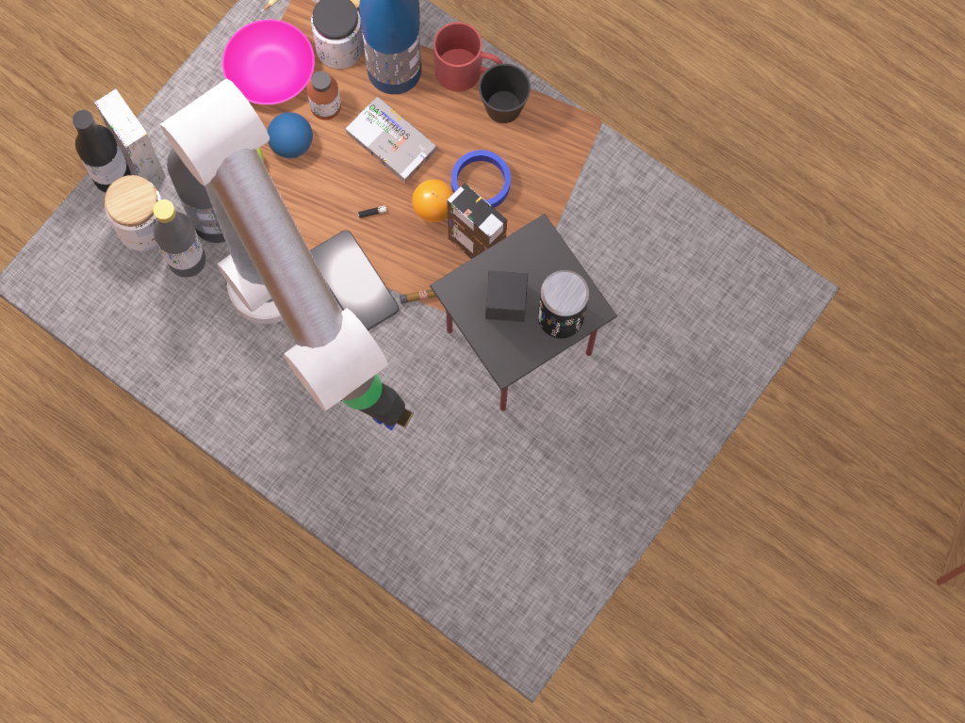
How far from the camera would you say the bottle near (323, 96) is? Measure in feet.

9.5

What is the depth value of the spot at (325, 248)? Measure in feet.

9.5

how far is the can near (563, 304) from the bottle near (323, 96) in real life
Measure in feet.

2.0

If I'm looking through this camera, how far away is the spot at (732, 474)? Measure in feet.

11.3

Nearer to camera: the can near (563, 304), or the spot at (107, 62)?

can near (563, 304)

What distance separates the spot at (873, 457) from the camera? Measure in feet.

11.4

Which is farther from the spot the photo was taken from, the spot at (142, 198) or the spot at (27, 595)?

spot at (27, 595)

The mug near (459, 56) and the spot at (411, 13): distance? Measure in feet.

0.8

